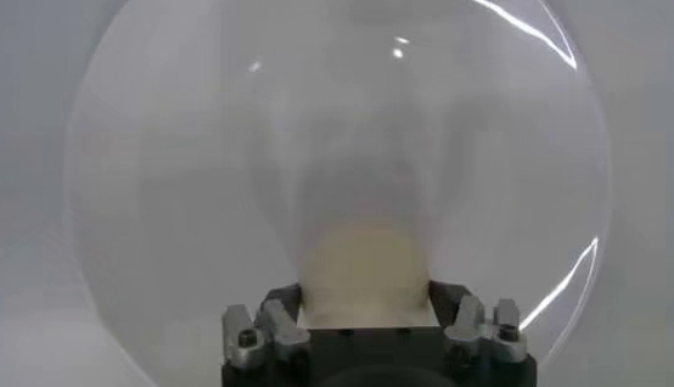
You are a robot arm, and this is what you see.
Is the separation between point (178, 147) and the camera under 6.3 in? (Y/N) N.
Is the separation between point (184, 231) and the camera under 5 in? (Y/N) N.
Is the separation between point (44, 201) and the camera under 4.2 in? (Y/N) N.
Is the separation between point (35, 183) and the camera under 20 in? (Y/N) Y.
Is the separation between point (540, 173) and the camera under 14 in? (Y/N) Y.
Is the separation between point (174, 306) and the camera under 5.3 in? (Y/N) N.
